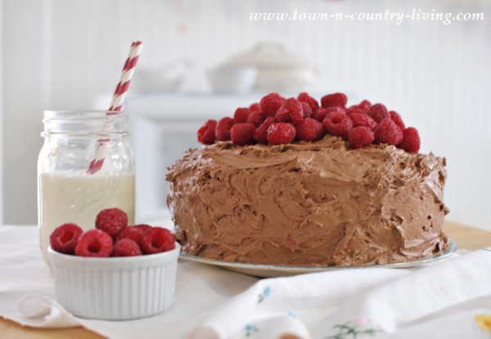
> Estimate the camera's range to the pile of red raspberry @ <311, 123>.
82.2 cm
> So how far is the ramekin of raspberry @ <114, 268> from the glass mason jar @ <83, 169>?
16.3 cm
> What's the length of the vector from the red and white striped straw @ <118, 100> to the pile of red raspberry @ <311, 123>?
16.2 cm
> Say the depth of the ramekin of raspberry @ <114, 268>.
69.1 cm
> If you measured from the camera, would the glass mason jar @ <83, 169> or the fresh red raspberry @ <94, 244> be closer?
the fresh red raspberry
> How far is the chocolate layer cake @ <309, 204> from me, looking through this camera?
78.2 cm
